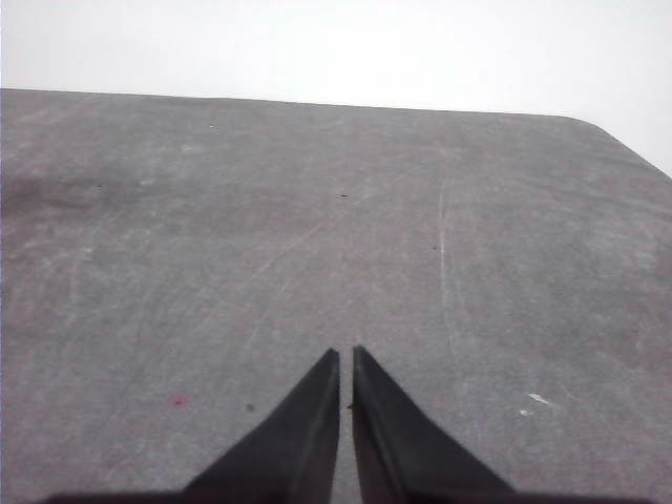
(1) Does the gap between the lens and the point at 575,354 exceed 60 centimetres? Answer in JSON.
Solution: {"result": false}
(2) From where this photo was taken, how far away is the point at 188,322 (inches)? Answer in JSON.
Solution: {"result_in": 11.7}
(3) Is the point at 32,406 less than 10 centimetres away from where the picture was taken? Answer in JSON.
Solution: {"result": false}
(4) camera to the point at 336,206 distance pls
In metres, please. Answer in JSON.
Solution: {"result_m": 0.439}
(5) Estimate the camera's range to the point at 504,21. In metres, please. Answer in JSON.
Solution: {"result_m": 0.632}
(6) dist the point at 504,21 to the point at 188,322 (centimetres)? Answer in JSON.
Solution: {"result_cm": 57.3}
